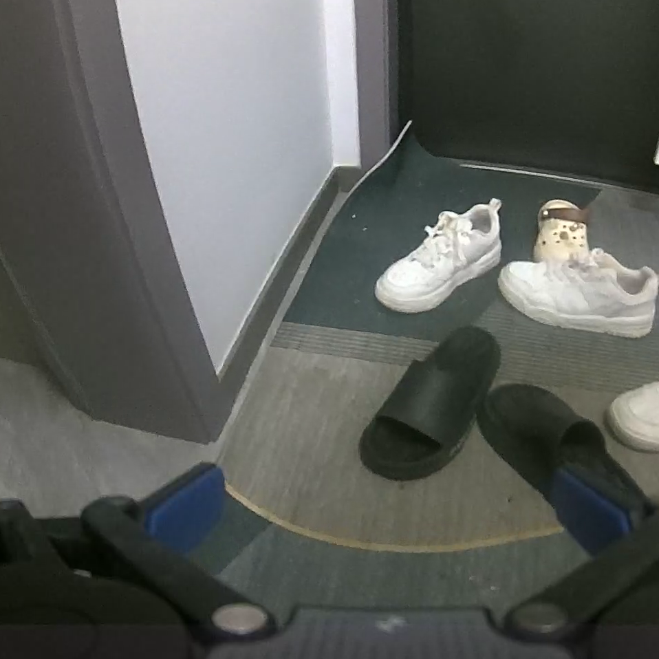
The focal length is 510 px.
The camera sees the black slipper at (423, 425) at a depth of sixty-six centimetres.
A grasp on the black slipper at (423, 425) requires a jaw opening of about twelve centimetres.
In camera coordinates, the grey doormat at (342, 350) has a depth of eighty-one centimetres.
